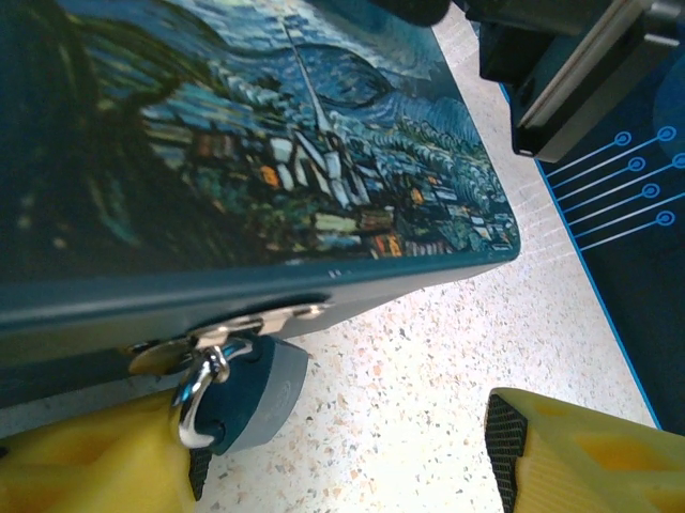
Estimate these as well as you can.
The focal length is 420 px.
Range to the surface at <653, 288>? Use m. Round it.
0.49
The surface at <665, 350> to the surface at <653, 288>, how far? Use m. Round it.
0.07
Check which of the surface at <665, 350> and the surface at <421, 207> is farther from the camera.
surface at <665, 350>
